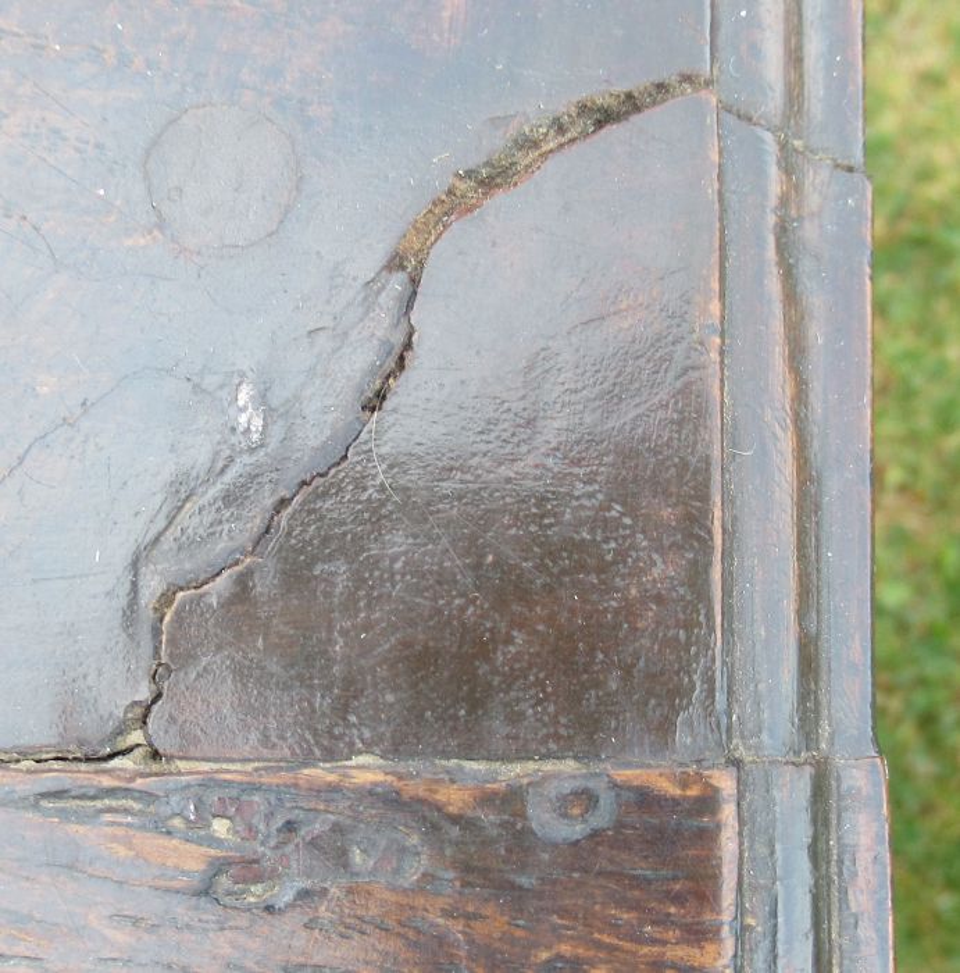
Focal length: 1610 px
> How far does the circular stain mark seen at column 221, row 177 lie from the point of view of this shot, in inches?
8.5in.
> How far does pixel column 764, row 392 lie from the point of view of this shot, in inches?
8.7in.
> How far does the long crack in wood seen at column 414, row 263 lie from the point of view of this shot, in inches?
8.5in.
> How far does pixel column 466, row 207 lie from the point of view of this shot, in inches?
8.5in.
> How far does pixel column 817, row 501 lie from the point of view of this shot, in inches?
8.9in.
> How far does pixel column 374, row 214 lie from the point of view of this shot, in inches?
8.5in.
